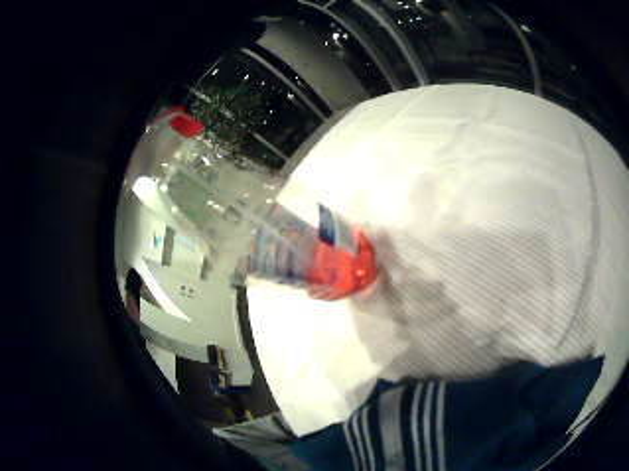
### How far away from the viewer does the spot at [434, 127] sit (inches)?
7.4 inches.

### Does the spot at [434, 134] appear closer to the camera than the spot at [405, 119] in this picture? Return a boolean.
True

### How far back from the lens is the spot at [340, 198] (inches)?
11.4 inches.

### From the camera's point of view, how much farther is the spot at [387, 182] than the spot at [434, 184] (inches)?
2.5 inches.

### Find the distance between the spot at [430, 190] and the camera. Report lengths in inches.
6.0 inches.

